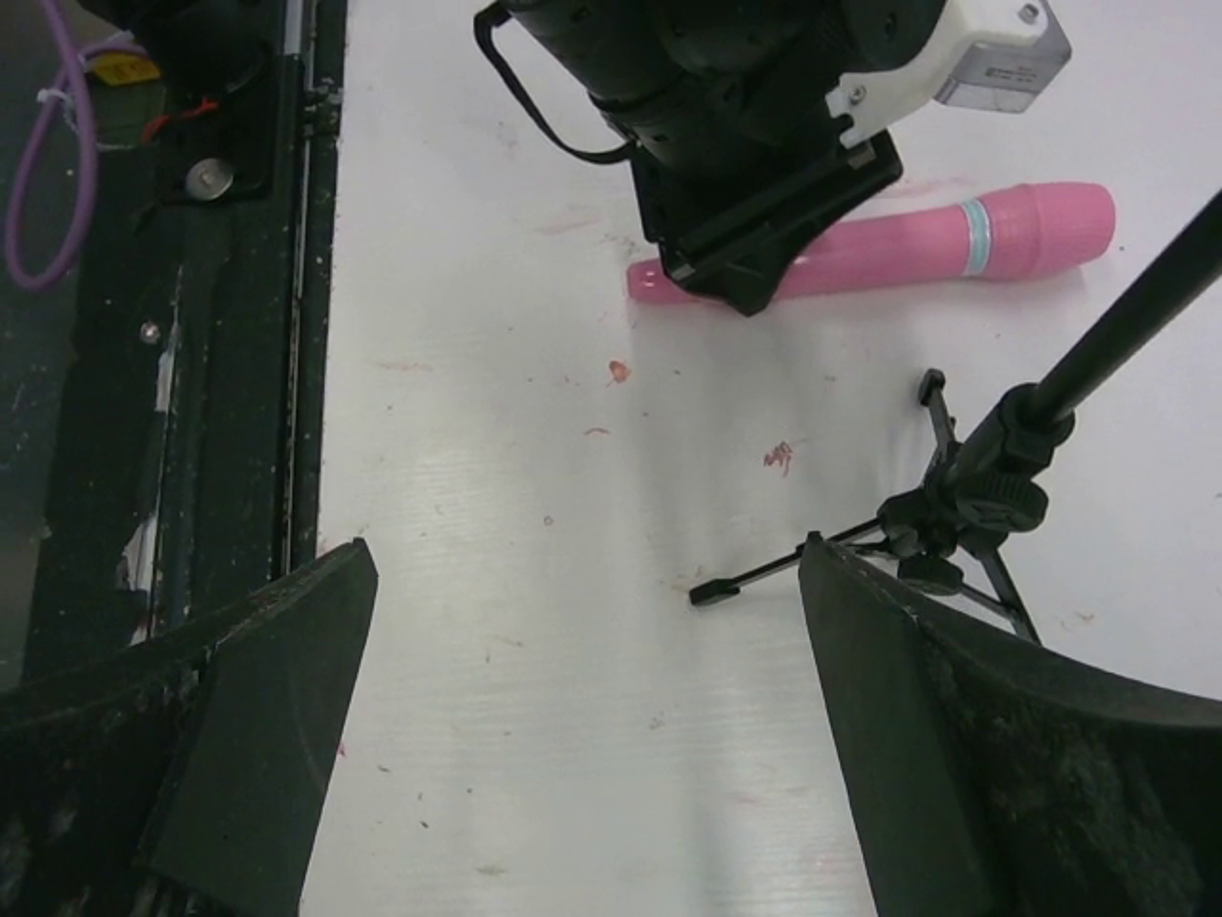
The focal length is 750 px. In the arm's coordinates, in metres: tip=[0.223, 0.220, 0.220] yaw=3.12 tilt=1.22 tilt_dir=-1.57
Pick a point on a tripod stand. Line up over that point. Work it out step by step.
Tripod stand: at (978, 497)
Spot straight below the gripper: (629, 658)
Offset right in the picture ≈ 0.101 m
Offset up in the picture ≈ 0.026 m
Picture right, in the arm's axes = (cos(yaw), sin(yaw)) = (cos(3.12), sin(3.12)) = (-1.000, 0.022)
Picture up, in the arm's axes = (-sin(yaw), cos(yaw)) = (-0.022, -1.000)
Move = offset right × picture right + offset up × picture up = 0.101 × (-1.000, 0.022) + 0.026 × (-0.022, -1.000) = (-0.102, -0.024) m
New position = tip + move = (0.223, 0.220) + (-0.102, -0.024) = (0.121, 0.196) m
Distance to move = √((-0.102)² + (-0.024)²) = 0.105 m
Lined up already (within 0.02 m)? 0.105 ≥ 0.02, so no
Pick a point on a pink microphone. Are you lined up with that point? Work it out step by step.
Pink microphone: at (1028, 230)
Spot straight below the gripper: (629, 658)
Offset right in the picture ≈ 0.196 m
Offset up in the picture ≈ 0.191 m
Picture right, in the arm's axes = (cos(yaw), sin(yaw)) = (cos(3.12), sin(3.12)) = (-1.000, 0.022)
Picture up, in the arm's axes = (-sin(yaw), cos(yaw)) = (-0.022, -1.000)
Move = offset right × picture right + offset up × picture up = 0.196 × (-1.000, 0.022) + 0.191 × (-0.022, -1.000) = (-0.200, -0.187) m
New position = tip + move = (0.223, 0.220) + (-0.200, -0.187) = (0.023, 0.033) m
Distance to move = √((-0.200)² + (-0.187)²) = 0.274 m
Lined up (within 0.02 m)? 0.274 ≥ 0.02, so no
